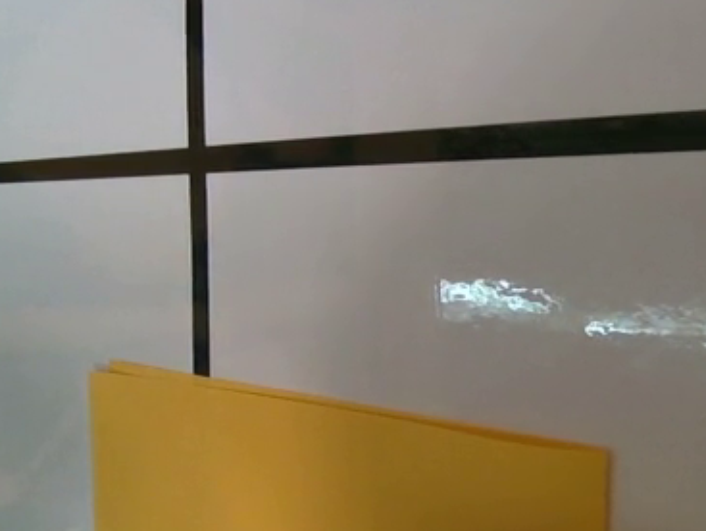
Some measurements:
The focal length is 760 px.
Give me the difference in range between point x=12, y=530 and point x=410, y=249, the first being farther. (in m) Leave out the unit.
0.068
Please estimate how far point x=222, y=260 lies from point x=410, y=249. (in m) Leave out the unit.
0.035
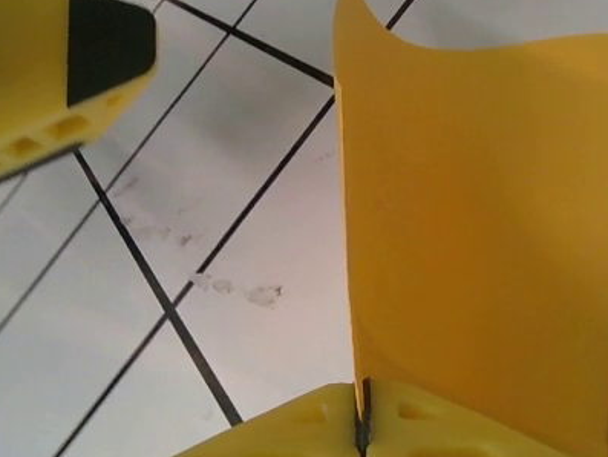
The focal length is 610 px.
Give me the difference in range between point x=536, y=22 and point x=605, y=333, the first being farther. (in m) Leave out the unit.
0.048
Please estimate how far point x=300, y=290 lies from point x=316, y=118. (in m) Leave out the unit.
0.067
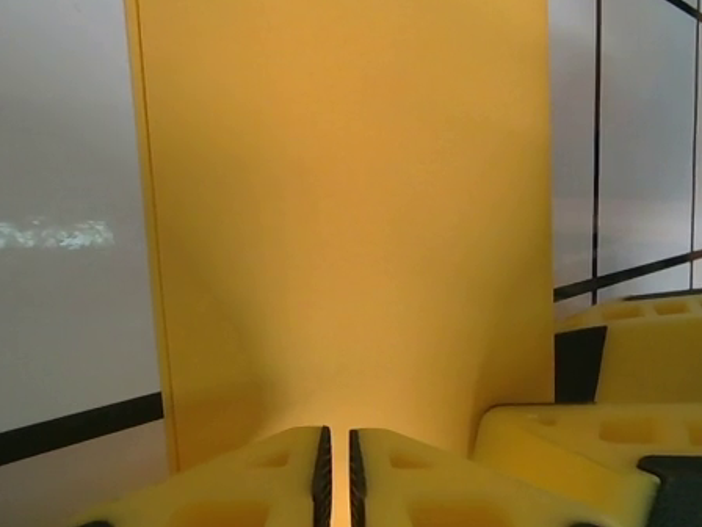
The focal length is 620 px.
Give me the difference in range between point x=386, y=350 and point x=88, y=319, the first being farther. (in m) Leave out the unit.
0.042
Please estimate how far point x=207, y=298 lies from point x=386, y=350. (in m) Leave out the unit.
0.042
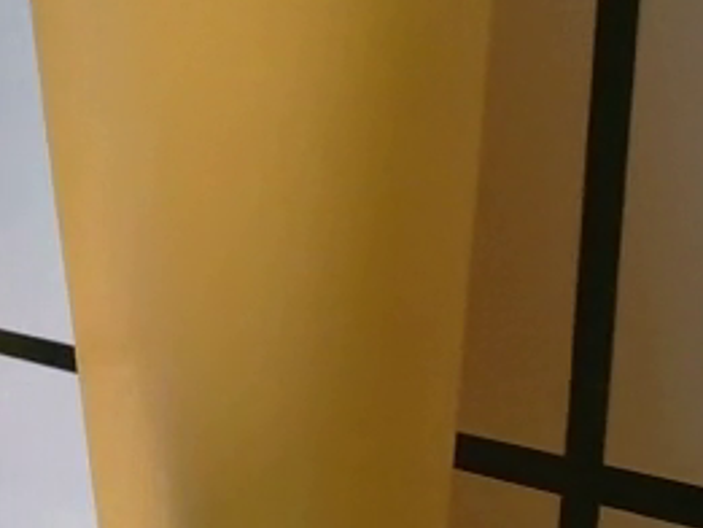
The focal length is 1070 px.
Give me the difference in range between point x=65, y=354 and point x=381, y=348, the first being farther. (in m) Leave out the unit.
0.084
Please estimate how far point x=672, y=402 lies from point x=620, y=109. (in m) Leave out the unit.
0.027
